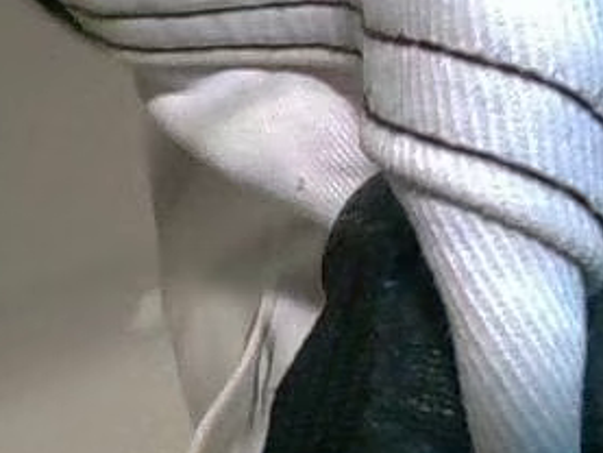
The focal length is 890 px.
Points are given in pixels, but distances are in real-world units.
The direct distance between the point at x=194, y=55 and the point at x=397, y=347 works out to 0.06 m.
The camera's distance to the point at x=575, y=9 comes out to 0.06 m.
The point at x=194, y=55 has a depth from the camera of 0.11 m.
